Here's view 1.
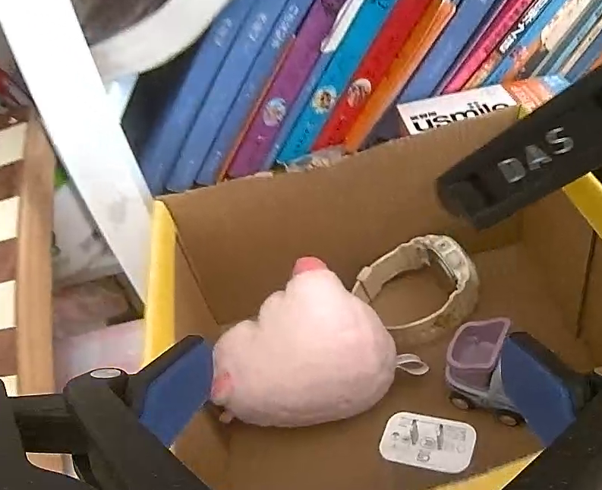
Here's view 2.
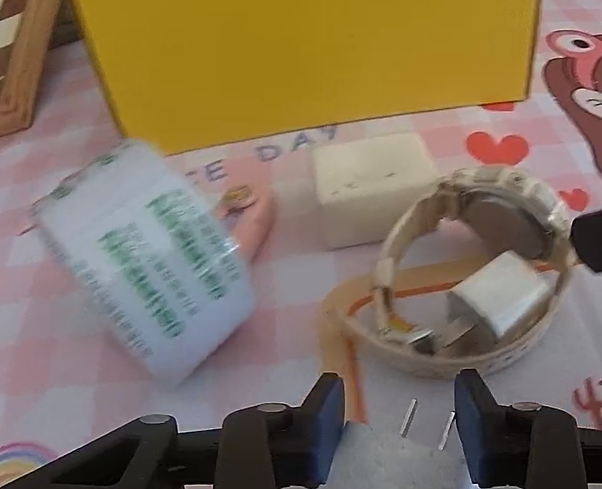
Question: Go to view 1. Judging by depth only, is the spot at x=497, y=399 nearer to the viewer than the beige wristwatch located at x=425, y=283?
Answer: yes

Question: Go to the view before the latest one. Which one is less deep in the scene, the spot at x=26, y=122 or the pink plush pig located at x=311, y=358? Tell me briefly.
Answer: The pink plush pig located at x=311, y=358, by the look of it.

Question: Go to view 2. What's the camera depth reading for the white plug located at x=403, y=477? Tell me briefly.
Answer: About 0.119 m from the camera.

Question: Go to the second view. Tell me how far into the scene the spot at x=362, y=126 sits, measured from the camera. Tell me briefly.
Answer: 0.299 m or so.

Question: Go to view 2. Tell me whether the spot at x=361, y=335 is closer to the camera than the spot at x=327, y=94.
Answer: yes

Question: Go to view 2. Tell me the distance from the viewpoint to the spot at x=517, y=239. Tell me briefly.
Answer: It's roughly 0.194 m from the lens.

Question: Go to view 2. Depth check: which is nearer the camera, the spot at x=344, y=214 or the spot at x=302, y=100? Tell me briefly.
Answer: The spot at x=344, y=214 is closest.

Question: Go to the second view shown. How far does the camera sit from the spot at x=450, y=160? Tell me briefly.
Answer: Approximately 0.267 m.

